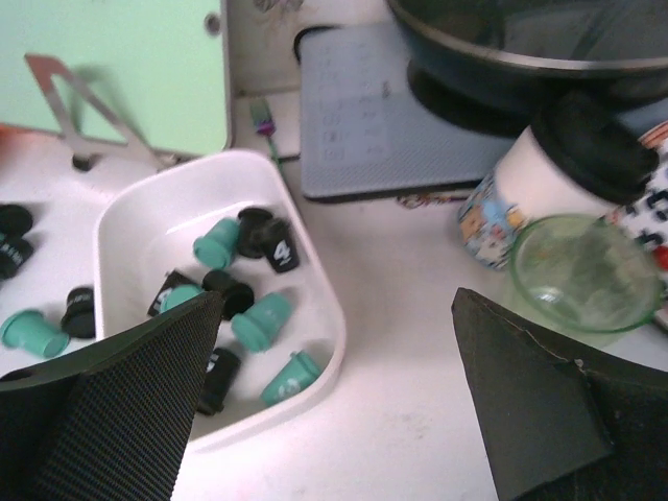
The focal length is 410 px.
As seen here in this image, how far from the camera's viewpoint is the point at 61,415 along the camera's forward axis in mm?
65

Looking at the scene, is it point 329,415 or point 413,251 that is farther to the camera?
point 413,251

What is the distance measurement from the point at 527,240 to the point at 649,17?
24.6cm

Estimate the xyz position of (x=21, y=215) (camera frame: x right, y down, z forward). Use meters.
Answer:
(-0.332, -0.039, 0.427)

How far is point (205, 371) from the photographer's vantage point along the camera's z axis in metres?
0.137

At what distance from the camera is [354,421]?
29.4 centimetres

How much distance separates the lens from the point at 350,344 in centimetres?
32.6

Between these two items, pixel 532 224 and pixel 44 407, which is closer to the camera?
pixel 44 407

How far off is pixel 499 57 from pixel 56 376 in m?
0.305

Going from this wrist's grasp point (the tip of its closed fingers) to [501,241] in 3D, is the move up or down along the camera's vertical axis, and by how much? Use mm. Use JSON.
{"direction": "up", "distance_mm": 26}

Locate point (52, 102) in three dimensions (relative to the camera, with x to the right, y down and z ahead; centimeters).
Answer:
(-28.5, -15.1, 40.7)

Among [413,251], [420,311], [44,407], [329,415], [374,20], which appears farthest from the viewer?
[374,20]

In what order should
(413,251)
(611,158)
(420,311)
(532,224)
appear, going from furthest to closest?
1. (413,251)
2. (420,311)
3. (532,224)
4. (611,158)

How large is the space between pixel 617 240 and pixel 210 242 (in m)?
0.304

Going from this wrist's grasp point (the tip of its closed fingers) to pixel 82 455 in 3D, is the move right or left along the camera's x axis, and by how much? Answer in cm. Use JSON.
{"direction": "left", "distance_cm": 3.9}

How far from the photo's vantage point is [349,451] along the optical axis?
0.282 metres

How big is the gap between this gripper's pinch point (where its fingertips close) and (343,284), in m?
0.210

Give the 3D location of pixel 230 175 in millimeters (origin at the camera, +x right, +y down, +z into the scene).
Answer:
(-102, -74, 391)

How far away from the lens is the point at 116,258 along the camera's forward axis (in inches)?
13.81

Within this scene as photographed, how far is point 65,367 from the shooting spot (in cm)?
7.9

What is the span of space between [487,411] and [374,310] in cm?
22.5

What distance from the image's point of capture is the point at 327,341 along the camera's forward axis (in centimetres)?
32.8

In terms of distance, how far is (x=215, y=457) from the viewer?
0.290m

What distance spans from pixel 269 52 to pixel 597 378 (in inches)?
22.51

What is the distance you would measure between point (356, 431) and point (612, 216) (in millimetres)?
239

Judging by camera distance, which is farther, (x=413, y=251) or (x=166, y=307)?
(x=413, y=251)

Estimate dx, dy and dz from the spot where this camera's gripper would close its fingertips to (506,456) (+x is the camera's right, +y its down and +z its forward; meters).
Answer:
(0.049, 0.034, -0.045)
